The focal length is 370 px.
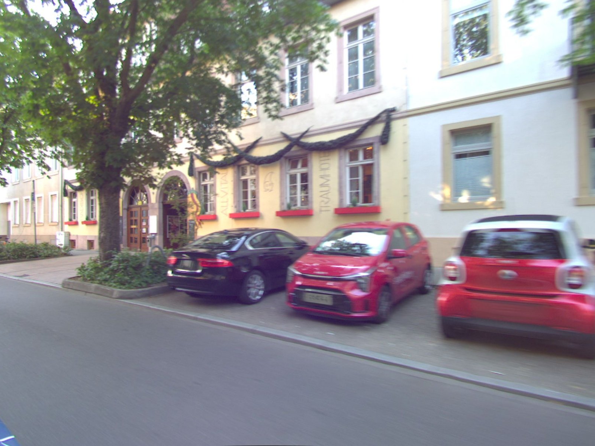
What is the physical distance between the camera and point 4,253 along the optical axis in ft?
53.1

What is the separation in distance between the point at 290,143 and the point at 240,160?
261 cm

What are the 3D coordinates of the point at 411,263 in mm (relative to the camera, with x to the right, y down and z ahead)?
(2015, 696, 6723)

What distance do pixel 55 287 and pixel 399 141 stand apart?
33.7ft

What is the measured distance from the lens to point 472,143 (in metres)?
10.2

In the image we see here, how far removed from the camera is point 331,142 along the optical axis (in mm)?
12040

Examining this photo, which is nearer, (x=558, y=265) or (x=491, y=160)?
(x=558, y=265)

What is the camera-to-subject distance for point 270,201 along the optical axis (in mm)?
13762

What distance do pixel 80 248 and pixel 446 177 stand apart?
2146 cm

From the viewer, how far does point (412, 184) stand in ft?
35.5

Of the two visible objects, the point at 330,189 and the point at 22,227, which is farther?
the point at 22,227

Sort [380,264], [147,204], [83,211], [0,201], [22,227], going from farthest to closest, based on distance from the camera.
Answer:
[0,201] → [22,227] → [83,211] → [147,204] → [380,264]

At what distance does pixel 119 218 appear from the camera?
925 centimetres

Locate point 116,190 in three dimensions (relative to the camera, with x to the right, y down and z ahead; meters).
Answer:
(-4.62, -0.80, 9.17)

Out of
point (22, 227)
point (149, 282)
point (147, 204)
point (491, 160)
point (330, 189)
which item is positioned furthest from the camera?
point (22, 227)

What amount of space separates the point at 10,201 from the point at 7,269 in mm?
21400

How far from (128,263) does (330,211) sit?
21.2ft

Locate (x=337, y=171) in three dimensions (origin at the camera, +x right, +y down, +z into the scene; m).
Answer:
(1.28, -1.62, 12.20)

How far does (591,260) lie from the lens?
4206 millimetres

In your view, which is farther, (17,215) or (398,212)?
(17,215)

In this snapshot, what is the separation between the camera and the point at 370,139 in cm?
1157

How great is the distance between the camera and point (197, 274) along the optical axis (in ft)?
21.7

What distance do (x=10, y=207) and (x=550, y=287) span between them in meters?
37.1
